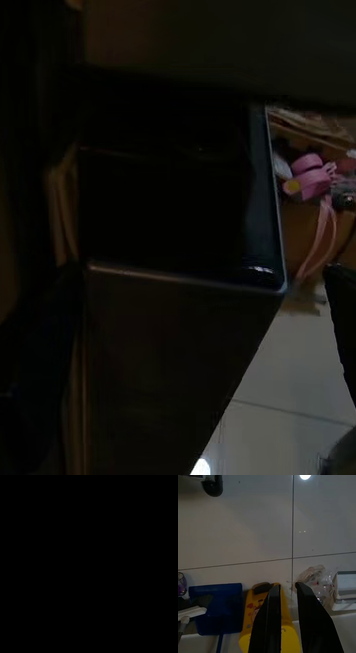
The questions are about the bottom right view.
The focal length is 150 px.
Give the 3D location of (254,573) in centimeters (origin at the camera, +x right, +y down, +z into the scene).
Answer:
(-6.0, 4.3, 71.3)

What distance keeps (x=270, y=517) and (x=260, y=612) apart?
1.773 ft

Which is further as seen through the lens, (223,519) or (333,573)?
(333,573)

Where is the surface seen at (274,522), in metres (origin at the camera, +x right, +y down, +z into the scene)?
(0.032, -0.163, 0.591)

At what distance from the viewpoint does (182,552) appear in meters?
0.64

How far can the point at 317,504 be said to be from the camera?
55.7 centimetres

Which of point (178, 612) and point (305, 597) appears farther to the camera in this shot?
point (178, 612)

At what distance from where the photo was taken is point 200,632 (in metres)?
0.75

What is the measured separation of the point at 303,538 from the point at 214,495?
37.3 cm

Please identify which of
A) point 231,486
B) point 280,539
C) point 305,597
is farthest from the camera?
point 280,539

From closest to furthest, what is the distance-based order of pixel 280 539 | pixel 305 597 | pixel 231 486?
pixel 305 597, pixel 231 486, pixel 280 539

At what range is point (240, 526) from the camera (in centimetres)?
59.1

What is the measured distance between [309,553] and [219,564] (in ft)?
1.32

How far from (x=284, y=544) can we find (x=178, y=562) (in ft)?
1.50

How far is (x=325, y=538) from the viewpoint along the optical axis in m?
0.63

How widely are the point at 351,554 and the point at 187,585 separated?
2.562 feet

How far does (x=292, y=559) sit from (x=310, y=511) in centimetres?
21.8

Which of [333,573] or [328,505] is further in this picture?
[333,573]

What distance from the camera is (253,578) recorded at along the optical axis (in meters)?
0.73

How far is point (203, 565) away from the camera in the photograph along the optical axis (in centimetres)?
67.5

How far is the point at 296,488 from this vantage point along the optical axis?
52.7 cm

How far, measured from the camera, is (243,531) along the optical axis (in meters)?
0.60

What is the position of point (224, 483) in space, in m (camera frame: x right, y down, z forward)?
(-0.141, -0.272, 0.511)
